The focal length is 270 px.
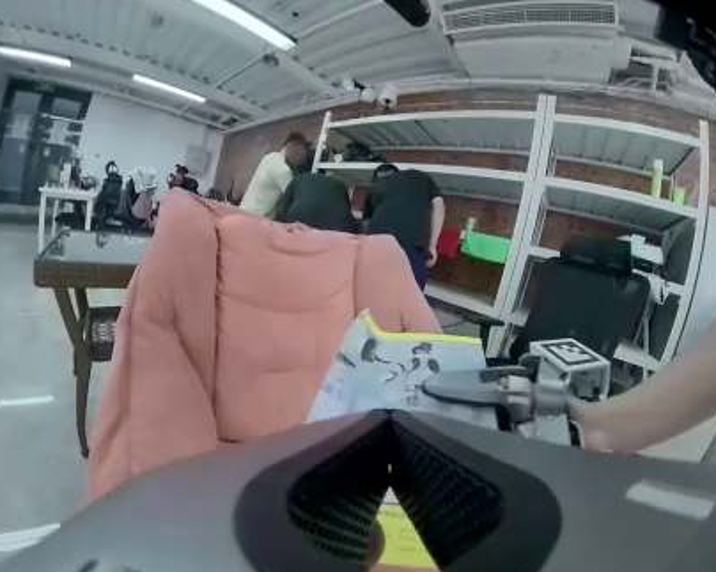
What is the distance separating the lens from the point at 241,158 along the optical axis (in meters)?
4.55

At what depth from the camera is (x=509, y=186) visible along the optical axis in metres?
1.61

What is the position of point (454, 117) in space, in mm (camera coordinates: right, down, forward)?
(675, -1224, 1663)

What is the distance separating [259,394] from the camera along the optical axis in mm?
519

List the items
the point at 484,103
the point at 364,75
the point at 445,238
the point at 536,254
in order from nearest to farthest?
1. the point at 536,254
2. the point at 445,238
3. the point at 484,103
4. the point at 364,75

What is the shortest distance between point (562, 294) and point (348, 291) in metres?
1.05

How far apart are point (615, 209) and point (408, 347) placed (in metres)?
2.08

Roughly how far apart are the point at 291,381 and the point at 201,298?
256mm

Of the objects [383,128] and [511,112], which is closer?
[511,112]

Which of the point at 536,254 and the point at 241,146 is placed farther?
the point at 241,146

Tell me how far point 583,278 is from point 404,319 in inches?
39.13

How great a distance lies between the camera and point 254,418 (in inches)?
19.14

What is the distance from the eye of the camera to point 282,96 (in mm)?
3641

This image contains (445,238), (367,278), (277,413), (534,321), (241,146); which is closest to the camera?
(277,413)

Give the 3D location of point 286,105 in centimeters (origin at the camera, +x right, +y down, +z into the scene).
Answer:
(-119.6, -286.3, 376.6)

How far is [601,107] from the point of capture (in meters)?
1.42

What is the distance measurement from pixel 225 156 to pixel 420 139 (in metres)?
4.44

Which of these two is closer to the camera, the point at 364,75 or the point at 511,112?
the point at 511,112

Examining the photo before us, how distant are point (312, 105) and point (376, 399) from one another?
4.08m

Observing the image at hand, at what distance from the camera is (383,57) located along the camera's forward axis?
241.9 centimetres

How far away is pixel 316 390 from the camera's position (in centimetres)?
58.8

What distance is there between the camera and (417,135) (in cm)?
215.4

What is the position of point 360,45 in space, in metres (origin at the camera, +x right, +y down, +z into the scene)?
(-0.034, -2.566, 2.282)
